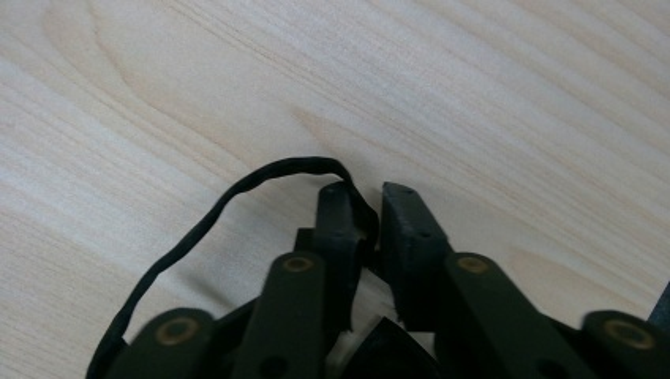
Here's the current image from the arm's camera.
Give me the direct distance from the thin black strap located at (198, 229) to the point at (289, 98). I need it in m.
0.051 metres
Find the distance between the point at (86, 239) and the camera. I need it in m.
0.107 metres
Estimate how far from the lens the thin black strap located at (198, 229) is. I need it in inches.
4.3 inches
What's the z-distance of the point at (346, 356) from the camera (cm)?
10.2 centimetres
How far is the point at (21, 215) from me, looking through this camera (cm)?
10.5 centimetres
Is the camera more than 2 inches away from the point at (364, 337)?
yes
